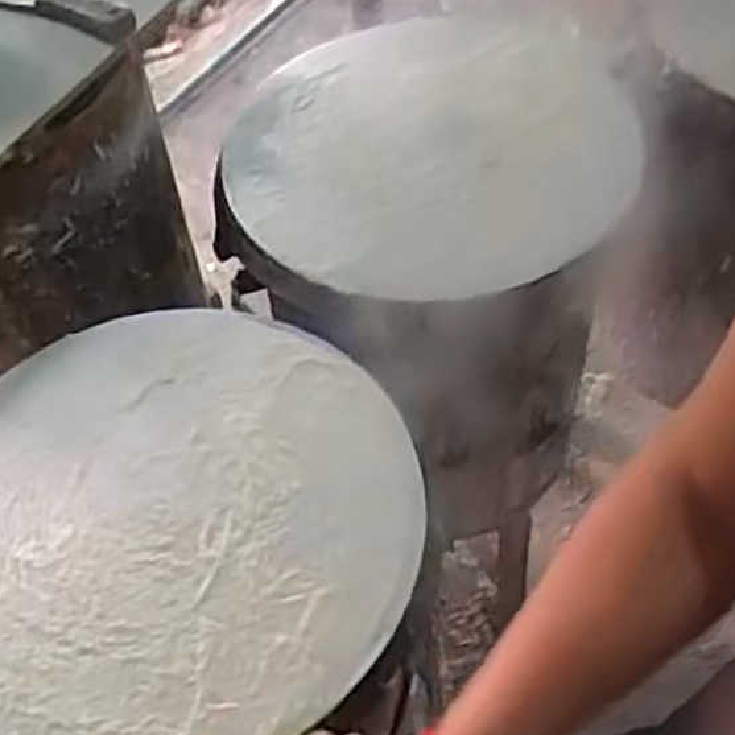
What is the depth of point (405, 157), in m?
0.92
